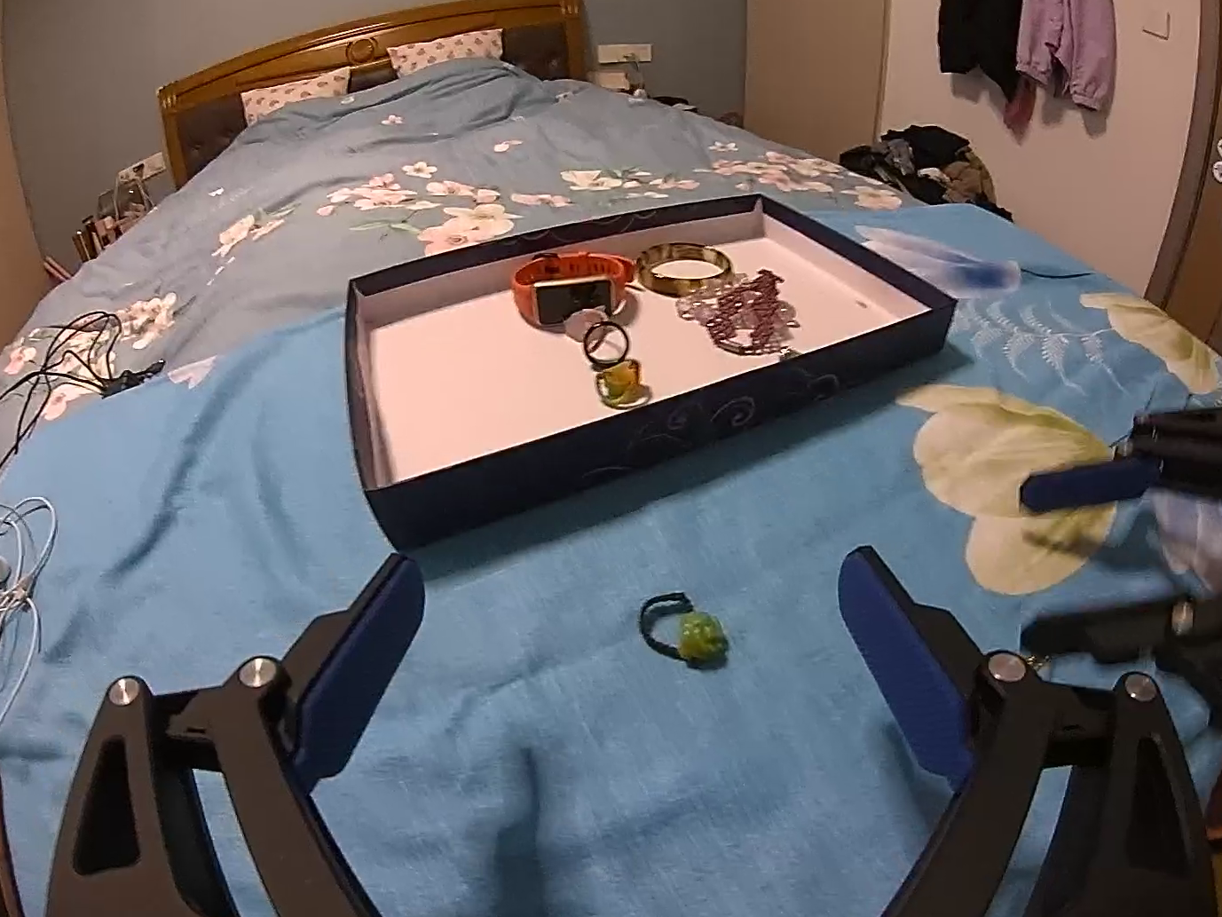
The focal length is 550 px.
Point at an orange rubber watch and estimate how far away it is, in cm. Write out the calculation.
Position in the image: (553, 286)
Opposite edges: (513, 292), (626, 286)
Size in pixels = √((626 − 513)² + (292 − 286)²) = 113 px
Physical size ≈ 6.2 cm
Depth = focal length × physical size ÷ size in pixels = 550 × 6.2 ÷ 113 = 30.2 cm
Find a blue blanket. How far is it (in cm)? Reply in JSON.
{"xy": [553, 802], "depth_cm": 11.4}
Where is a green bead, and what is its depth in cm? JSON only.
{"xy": [701, 635], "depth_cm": 14.8}
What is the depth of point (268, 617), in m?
0.152
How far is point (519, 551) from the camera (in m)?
0.182
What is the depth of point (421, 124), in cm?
136.2
